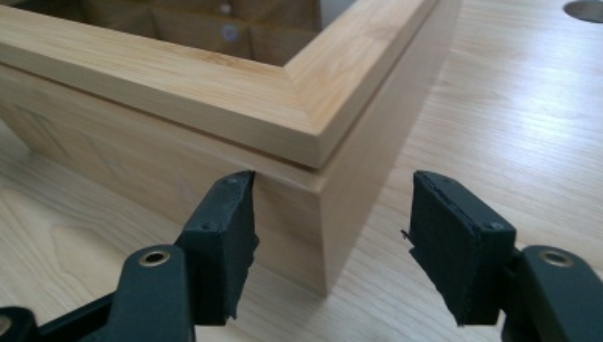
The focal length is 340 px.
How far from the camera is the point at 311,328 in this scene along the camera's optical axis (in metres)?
0.139

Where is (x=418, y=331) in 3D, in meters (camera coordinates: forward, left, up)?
(0.135, -0.047, -0.065)

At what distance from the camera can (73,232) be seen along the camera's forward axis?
185mm

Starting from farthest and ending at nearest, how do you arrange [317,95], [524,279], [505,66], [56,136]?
[505,66]
[56,136]
[317,95]
[524,279]

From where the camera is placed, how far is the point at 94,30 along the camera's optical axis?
13.8 centimetres

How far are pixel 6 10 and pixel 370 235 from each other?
21.2 cm

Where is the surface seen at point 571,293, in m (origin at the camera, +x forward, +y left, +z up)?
(0.055, -0.045, -0.020)

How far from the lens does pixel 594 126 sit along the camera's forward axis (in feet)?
0.660

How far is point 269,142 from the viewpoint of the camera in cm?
8.6

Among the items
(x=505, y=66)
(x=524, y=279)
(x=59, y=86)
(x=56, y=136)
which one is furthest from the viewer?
(x=505, y=66)

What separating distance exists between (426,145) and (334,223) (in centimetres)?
12.3

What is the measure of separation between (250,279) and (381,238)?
0.216 ft

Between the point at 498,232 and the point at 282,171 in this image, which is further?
the point at 282,171

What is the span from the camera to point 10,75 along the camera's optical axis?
0.159 metres

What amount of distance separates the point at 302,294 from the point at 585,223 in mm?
140

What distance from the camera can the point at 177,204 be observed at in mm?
164

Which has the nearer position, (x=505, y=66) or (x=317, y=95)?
(x=317, y=95)

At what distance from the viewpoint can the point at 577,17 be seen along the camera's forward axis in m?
0.291

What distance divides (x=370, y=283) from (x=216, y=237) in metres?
0.103

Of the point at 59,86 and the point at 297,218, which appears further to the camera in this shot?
the point at 59,86

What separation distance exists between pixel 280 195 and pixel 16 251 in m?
0.174

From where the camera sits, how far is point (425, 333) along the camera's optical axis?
0.134 metres

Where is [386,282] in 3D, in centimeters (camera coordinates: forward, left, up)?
(15.0, -3.8, -5.0)
